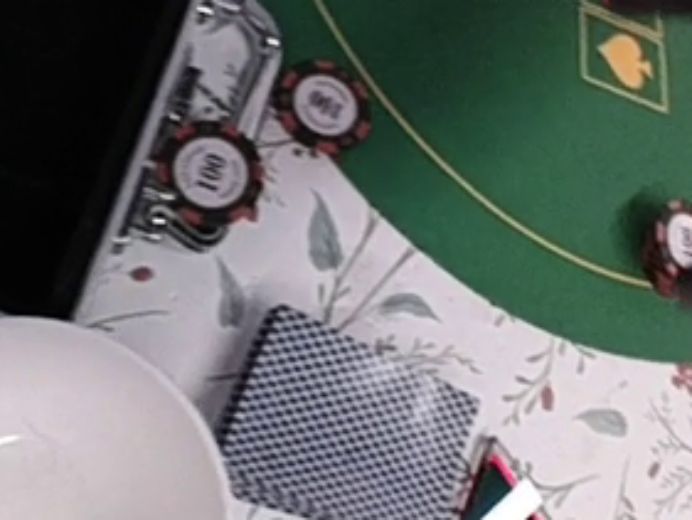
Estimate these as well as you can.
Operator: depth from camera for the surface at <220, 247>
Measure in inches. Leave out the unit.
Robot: 12.2
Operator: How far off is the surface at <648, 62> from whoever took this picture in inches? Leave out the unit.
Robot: 16.6
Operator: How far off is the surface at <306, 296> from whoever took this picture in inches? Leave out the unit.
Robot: 12.6
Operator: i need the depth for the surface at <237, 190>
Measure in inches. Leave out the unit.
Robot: 11.7
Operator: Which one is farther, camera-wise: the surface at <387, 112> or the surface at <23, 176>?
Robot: surface at <387, 112>
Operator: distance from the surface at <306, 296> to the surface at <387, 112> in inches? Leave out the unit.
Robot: 3.5
